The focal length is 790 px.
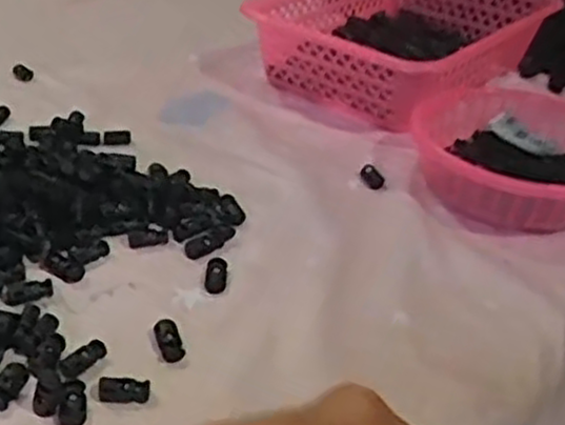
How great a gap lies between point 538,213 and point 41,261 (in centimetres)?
34.1

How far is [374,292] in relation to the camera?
51.5cm

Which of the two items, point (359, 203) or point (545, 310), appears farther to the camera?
point (359, 203)

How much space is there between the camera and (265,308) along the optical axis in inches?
19.47

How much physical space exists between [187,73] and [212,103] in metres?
0.061

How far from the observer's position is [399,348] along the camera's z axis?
47.7 cm

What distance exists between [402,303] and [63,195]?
0.236 metres

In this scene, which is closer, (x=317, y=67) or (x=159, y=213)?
(x=159, y=213)

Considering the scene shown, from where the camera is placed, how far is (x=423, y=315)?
0.504 meters

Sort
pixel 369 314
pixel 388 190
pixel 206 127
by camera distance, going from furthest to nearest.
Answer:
pixel 206 127
pixel 388 190
pixel 369 314

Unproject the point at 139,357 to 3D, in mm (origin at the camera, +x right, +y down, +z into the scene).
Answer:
(-81, 82, 442)

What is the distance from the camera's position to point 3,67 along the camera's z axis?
737 millimetres

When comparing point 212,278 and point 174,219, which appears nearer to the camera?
point 212,278

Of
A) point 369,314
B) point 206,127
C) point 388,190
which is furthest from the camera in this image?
point 206,127

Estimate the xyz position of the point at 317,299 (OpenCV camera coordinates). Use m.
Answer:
(0.022, 0.056, 0.505)

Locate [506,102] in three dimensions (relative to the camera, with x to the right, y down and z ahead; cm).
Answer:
(18.8, -9.2, 68.1)

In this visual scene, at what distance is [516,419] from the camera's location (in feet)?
1.460

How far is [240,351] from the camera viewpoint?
45.8 cm

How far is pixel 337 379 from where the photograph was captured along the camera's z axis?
0.454 m

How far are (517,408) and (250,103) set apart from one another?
39.4cm

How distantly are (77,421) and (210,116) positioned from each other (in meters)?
0.363

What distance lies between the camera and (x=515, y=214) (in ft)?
1.865

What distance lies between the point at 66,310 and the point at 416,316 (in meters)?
0.216
